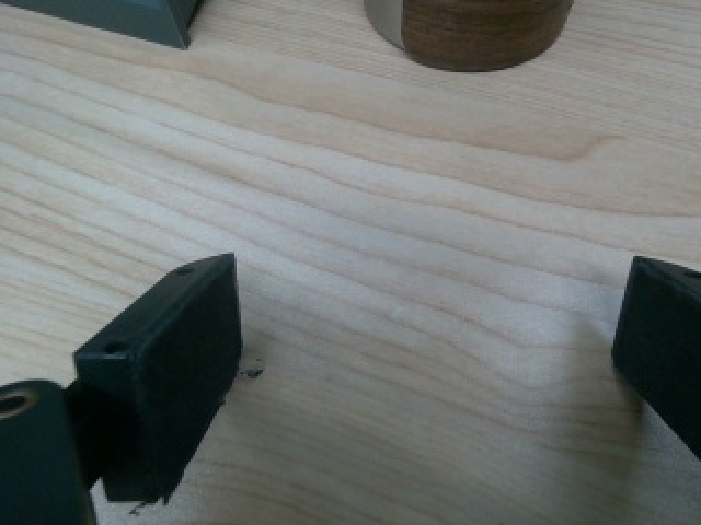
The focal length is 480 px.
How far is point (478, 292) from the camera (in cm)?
10.9
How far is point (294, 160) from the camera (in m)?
0.127
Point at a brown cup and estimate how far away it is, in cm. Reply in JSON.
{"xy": [461, 36], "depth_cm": 12.9}
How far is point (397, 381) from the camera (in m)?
0.100
